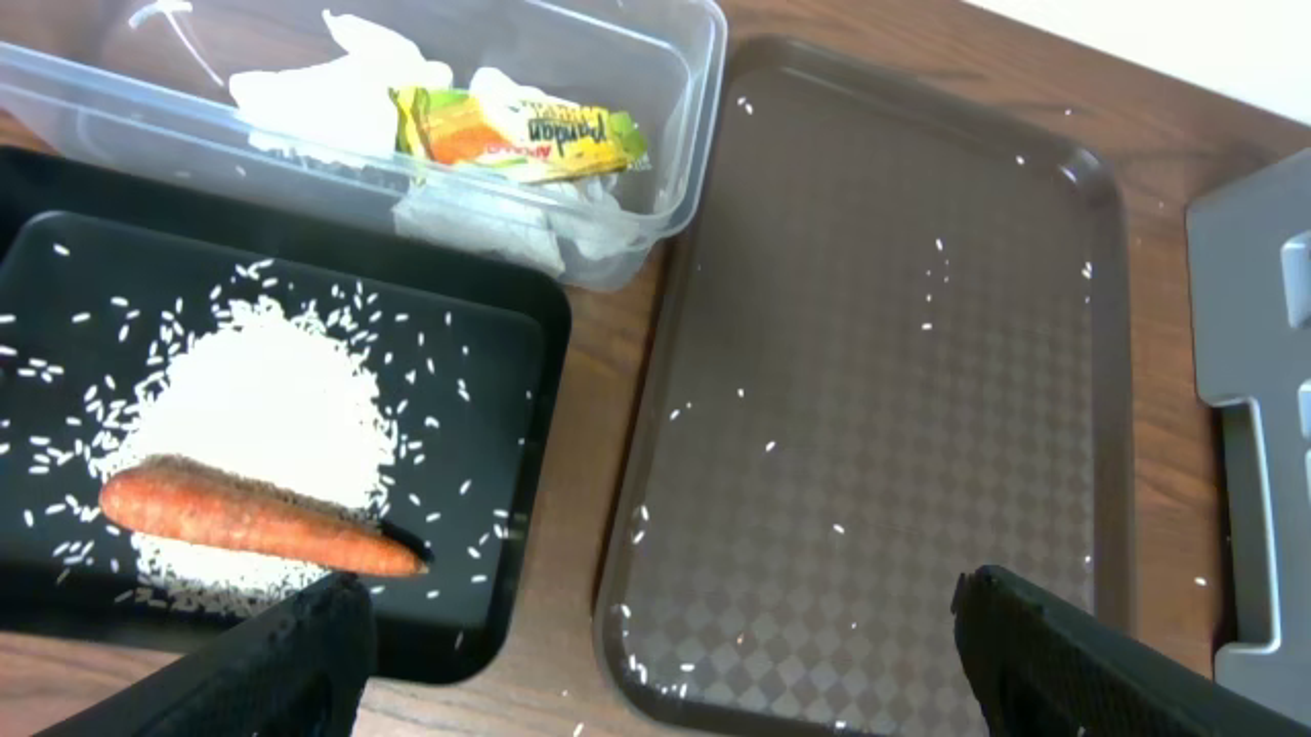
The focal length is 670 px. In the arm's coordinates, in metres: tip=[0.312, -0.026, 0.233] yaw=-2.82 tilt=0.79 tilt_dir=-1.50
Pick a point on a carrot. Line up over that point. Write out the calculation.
Carrot: pixel (259, 527)
Going straight down, the gripper lands at: (535, 583)
Offset right in the image ≈ -0.120 m
Offset up in the image ≈ 0.021 m
Image right, in the arm's axes = (cos(yaw), sin(yaw)) = (cos(-2.82), sin(-2.82)) = (-0.949, -0.316)
Image up, in the arm's axes = (-sin(yaw), cos(yaw)) = (0.316, -0.949)
Move = offset right · image right + offset up · image up = -0.120 · (-0.949, -0.316) + 0.021 · (0.316, -0.949) = (0.121, 0.018) m
Target = tip + move = (0.312, -0.026) + (0.121, 0.018) = (0.433, -0.008) m
Length of the move = √(0.121² + 0.018²) = 0.122 m
Already lined up (within 0.02 m)? 0.122 ≥ 0.02, so no
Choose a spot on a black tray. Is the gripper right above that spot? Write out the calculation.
Black tray: pixel (60, 267)
Going straight down, the gripper lands at: (535, 583)
Offset right in the image ≈ -0.230 m
Offset up in the image ≈ 0.138 m
Image right, in the arm's axes = (cos(yaw), sin(yaw)) = (cos(-2.82), sin(-2.82)) = (-0.949, -0.316)
Image up, in the arm's axes = (-sin(yaw), cos(yaw)) = (0.316, -0.949)
Move = offset right · image right + offset up · image up = -0.230 · (-0.949, -0.316) + 0.138 · (0.316, -0.949) = (0.262, -0.058) m
Target = tip + move = (0.312, -0.026) + (0.262, -0.058) = (0.574, -0.084) m
Length of the move = √(0.262² + (-0.058)²) = 0.268 m
Lined up (within 0.02 m)? 0.268 ≥ 0.02, so no
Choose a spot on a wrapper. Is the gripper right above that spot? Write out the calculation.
Wrapper: pixel (521, 136)
Going straight down, the gripper lands at: (535, 583)
Offset right in the image ≈ -0.025 m
Offset up in the image ≈ 0.212 m
Image right, in the arm's axes = (cos(yaw), sin(yaw)) = (cos(-2.82), sin(-2.82)) = (-0.949, -0.316)
Image up, in the arm's axes = (-sin(yaw), cos(yaw)) = (0.316, -0.949)
Move = offset right · image right + offset up · image up = -0.025 · (-0.949, -0.316) + 0.212 · (0.316, -0.949) = (0.091, -0.193) m
Target = tip + move = (0.312, -0.026) + (0.091, -0.193) = (0.403, -0.219) m
Length of the move = √(0.091² + (-0.193)²) = 0.213 m
Lined up (within 0.02 m)? 0.213 ≥ 0.02, so no
